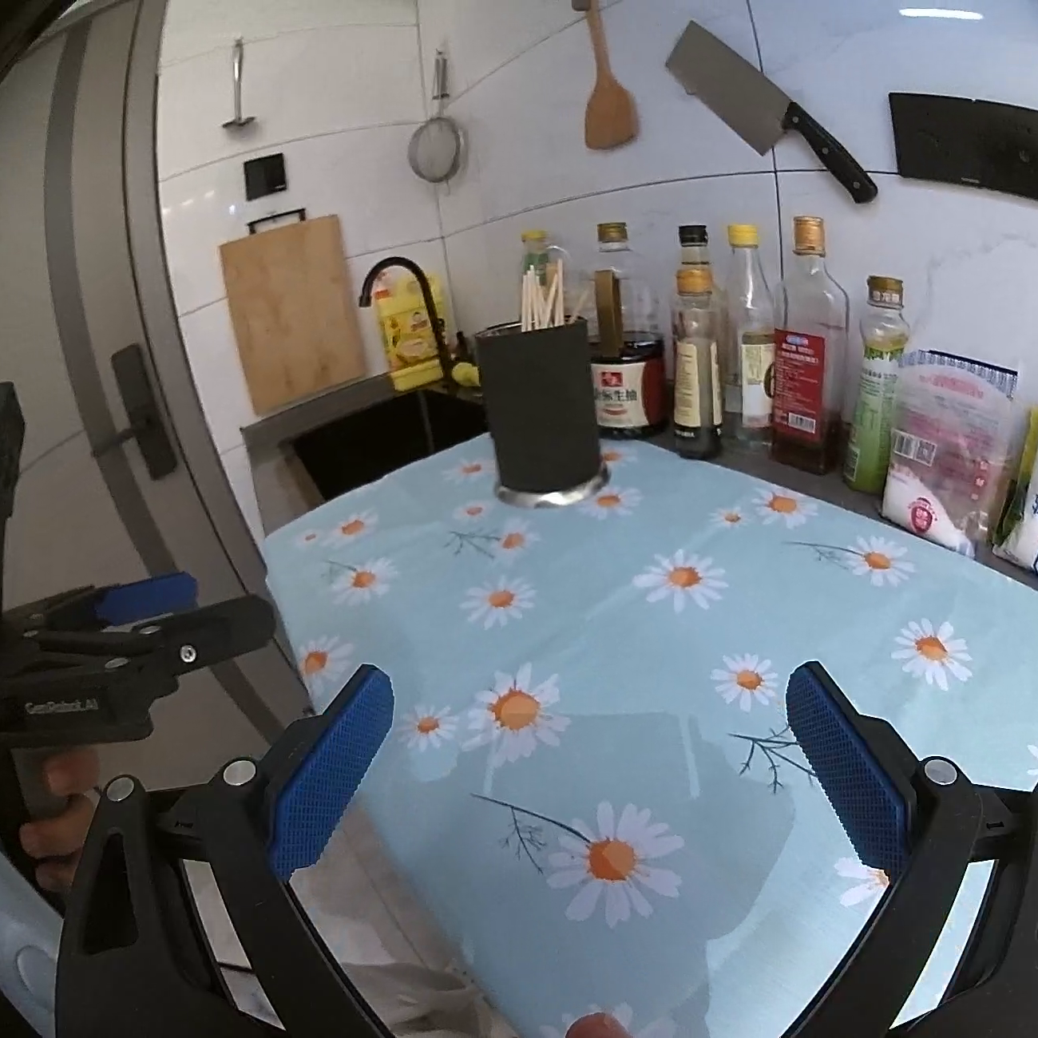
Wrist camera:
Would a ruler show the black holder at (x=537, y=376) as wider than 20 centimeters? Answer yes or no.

no

